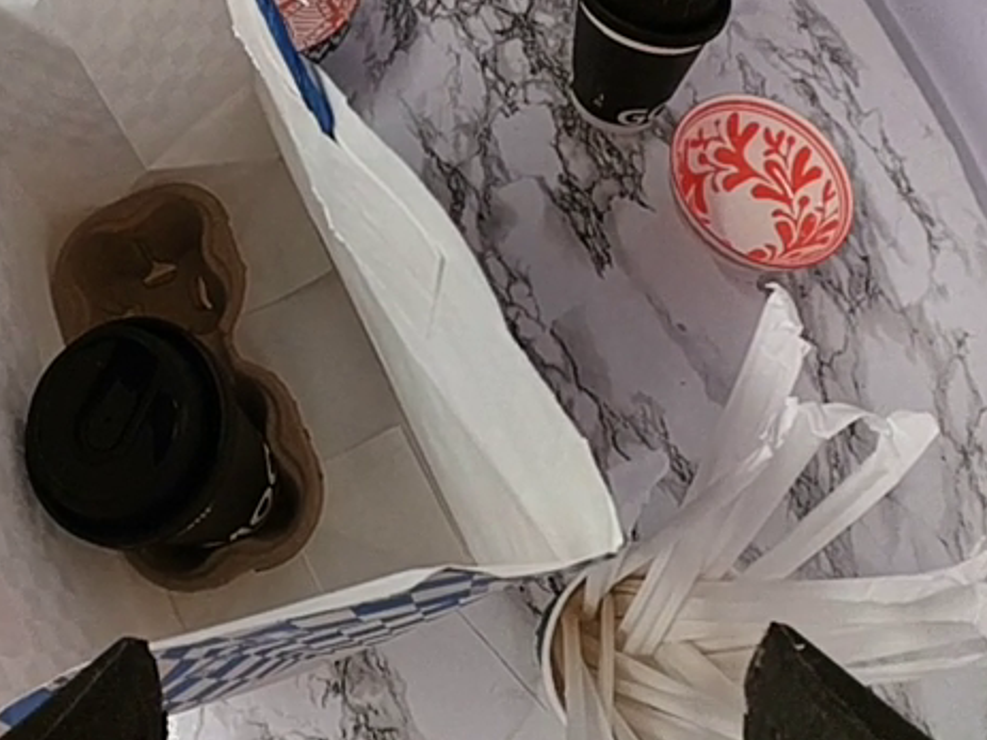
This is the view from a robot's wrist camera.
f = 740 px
Measure the gap from the fingertips to the black lid at 128,404.
A: 402 mm B: 191 mm
B: 191 mm
gripper has to go right for the paper bag at 33,37?
A: No B: Yes
A: No
Quick one: in the hand's frame, is the paper bag at 33,37 up or down from the tool line, and how far?
A: 79 mm down B: 79 mm up
B: 79 mm up
How much approach distance remains between the fingertips and the paper bag at 33,37?
A: 208 mm B: 441 mm
A: 208 mm
